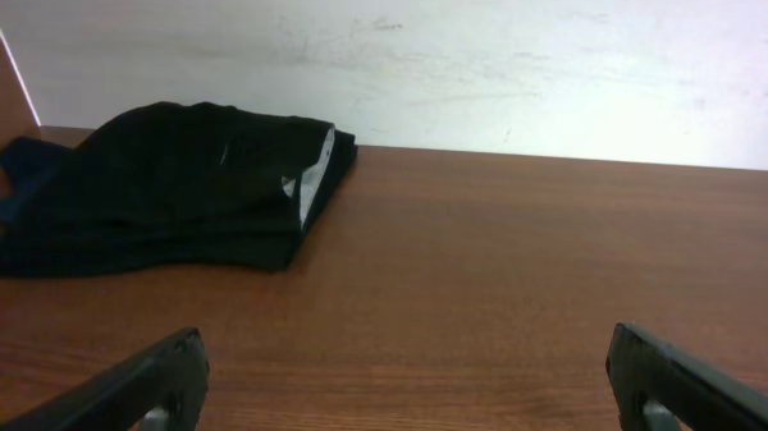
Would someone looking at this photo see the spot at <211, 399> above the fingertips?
No.
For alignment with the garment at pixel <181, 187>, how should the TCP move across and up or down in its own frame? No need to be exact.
It's 22 cm left and 9 cm down in the gripper's frame.
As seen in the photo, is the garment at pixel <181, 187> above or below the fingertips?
The garment at pixel <181, 187> appears above the fingertips in the photo.
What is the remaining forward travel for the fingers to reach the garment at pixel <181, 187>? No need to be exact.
Roughly 29 cm.
